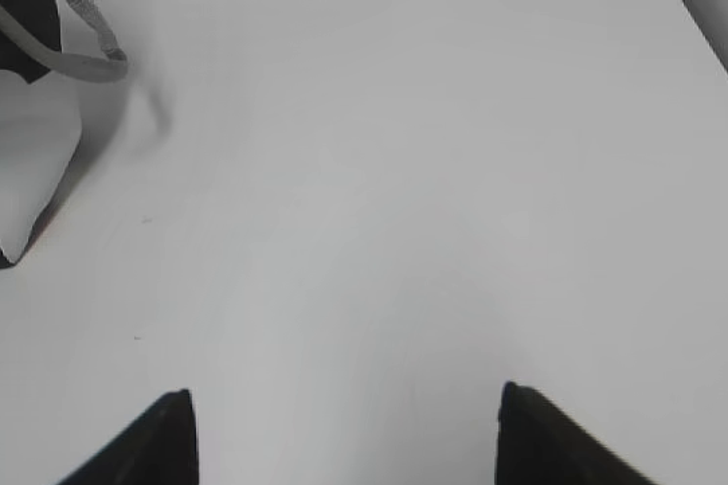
[request] Quick one: fingertip distance to the grey strap handle located at x=85, y=67? I need it in metres. Reply in plain English.
[reply] 0.379 m from the fingertips.
